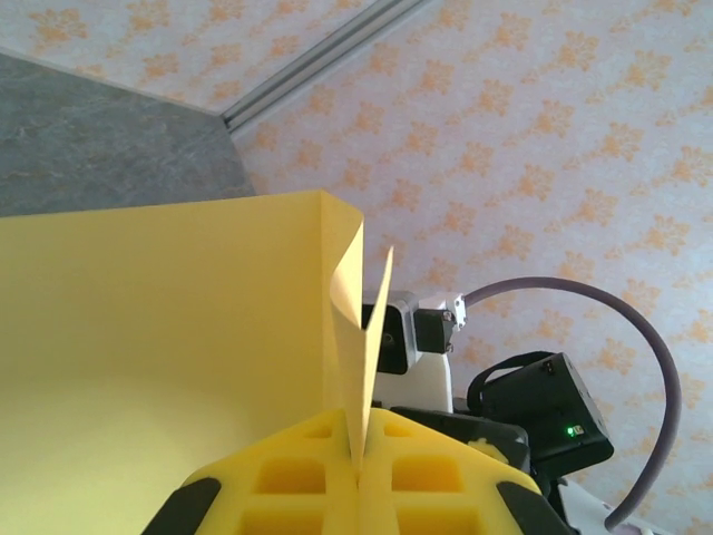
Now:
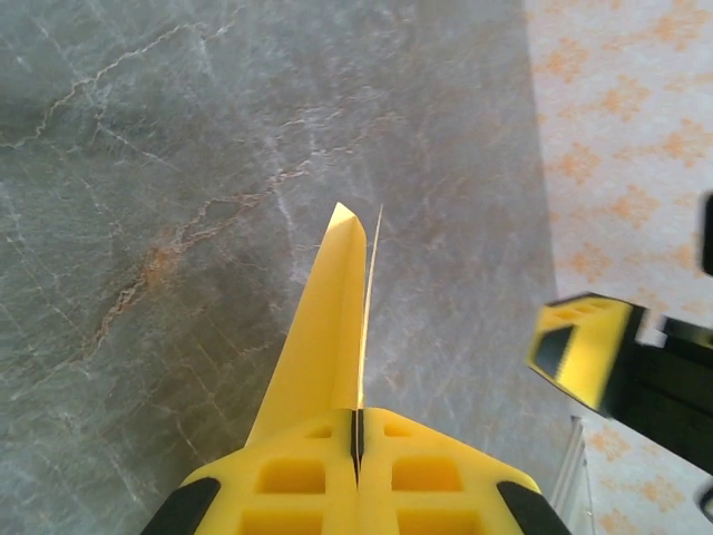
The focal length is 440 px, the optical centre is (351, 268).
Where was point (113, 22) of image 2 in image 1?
out of view
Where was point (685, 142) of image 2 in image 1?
[387, 249]
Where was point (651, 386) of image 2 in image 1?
hidden
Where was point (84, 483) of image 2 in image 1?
out of view
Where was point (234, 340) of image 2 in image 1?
out of view
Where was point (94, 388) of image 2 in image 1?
out of view
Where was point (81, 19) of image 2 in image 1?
out of view
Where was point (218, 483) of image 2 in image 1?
on the gripper
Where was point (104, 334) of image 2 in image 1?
out of view
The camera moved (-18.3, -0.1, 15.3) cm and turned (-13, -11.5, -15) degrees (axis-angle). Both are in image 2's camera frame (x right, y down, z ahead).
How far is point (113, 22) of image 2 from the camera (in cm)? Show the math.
Same point in image 1: out of view, so can't triangulate
Estimated depth: about 13.5 cm
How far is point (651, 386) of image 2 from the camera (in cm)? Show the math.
Same point in image 1: hidden, so can't triangulate
Estimated depth: about 22.3 cm
